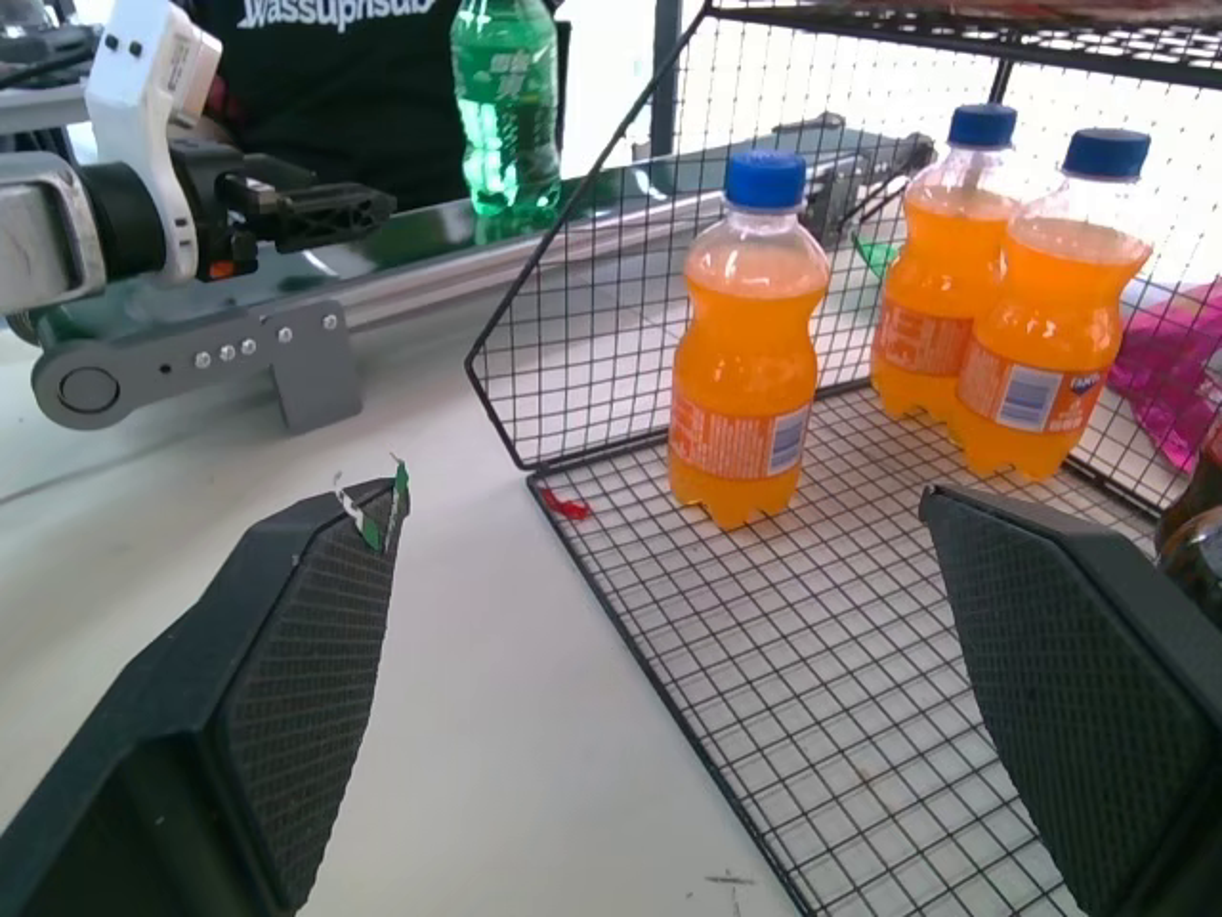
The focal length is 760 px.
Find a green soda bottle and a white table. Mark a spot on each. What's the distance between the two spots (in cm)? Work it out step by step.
Green soda bottle: pixel (506, 106), depth ≈ 45.8 cm
White table: pixel (478, 765), depth ≈ 24.6 cm
Offset across the image ≈ 31.7 cm
Depth offset = 45.8 − 24.6 = 21.2 cm
Distance = √(offset across the image² + depth offset²) = √(31.7² + 21.2²) = 38.1 cm
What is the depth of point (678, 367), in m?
0.31
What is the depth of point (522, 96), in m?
0.46
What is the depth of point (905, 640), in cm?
28.7
